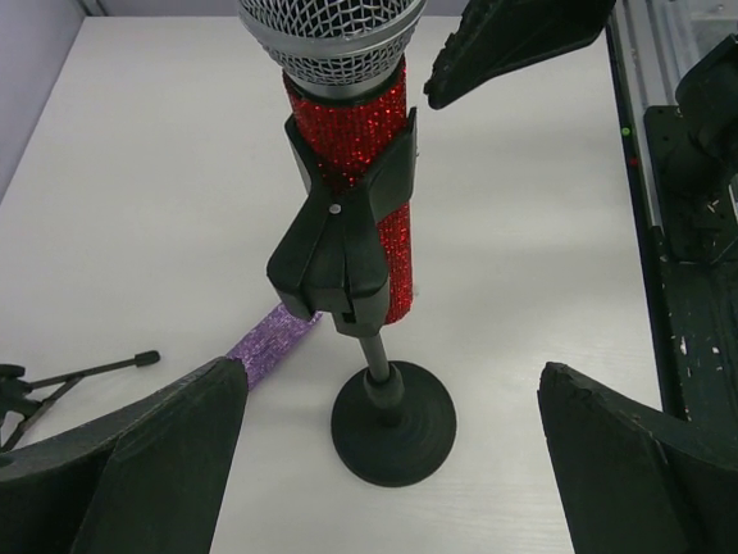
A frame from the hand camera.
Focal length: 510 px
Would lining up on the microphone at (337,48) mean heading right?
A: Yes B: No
B: No
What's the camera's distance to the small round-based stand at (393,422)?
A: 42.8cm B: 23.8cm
A: 42.8cm
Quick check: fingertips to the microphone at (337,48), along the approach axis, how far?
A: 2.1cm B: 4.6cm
B: 4.6cm
